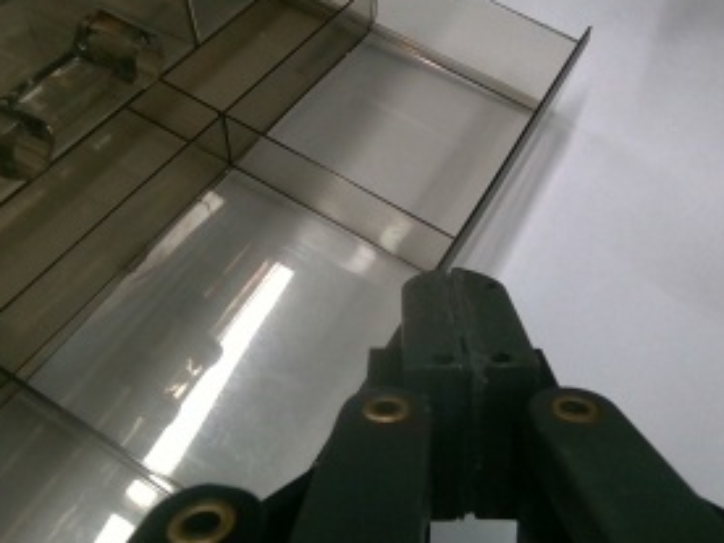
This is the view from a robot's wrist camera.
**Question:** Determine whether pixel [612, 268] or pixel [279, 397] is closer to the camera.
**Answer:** pixel [279, 397]

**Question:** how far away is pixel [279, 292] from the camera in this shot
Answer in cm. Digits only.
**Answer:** 13.8

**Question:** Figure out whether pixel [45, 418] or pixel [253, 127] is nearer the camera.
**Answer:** pixel [45, 418]

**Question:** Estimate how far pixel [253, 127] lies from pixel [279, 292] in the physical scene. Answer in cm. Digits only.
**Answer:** 5.3

